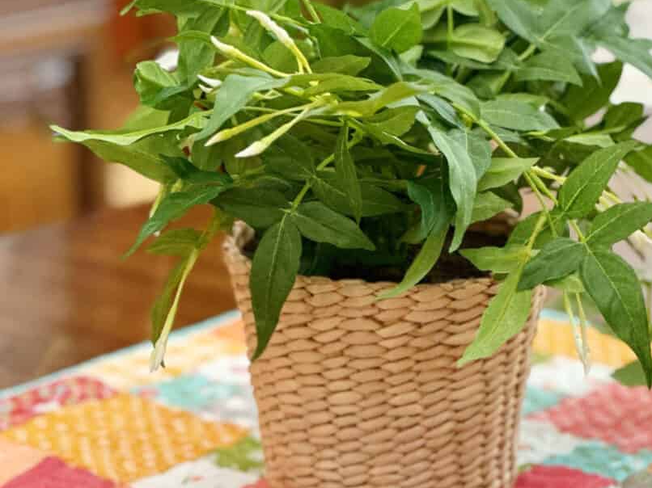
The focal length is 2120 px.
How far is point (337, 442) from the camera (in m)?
1.19
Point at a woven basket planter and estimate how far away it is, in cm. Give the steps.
Location: (383, 398)
Edge pixels: (244, 329), (515, 468)
Size in pixels = sqrt((515 - 244)**2 + (468 - 329)**2) = 305 px
Real size ~ 17.0 cm
Distance from the camera = focal length * real size / size in pixels = 2120 * 17.0 / 305 = 118.2 cm
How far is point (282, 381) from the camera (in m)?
1.19
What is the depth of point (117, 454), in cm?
133.9
